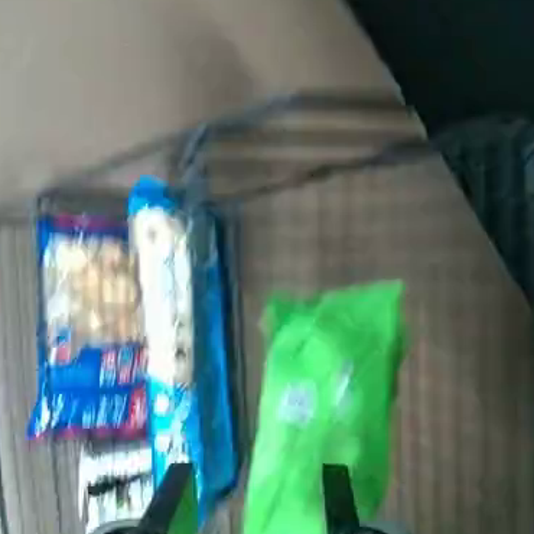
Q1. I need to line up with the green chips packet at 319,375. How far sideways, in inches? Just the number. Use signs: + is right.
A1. 0.7

